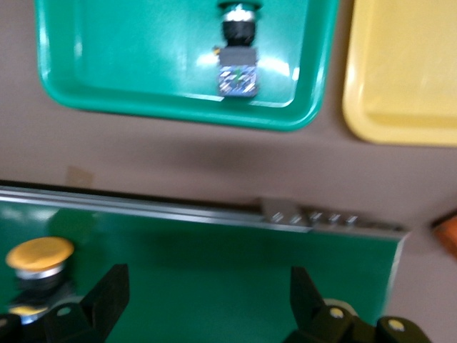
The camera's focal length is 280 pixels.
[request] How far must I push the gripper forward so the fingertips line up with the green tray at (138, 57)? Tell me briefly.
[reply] 11.5 cm.
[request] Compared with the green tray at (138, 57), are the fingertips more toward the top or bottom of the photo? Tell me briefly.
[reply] The fingertips are nearer the bottom of the photo than the green tray at (138, 57).
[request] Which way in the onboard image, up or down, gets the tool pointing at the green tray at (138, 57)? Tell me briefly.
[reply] Needs to go up.
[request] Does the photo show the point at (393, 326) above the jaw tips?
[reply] No.
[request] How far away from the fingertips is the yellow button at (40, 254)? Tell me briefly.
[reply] My estimate: 14.6 cm.
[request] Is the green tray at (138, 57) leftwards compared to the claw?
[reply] yes
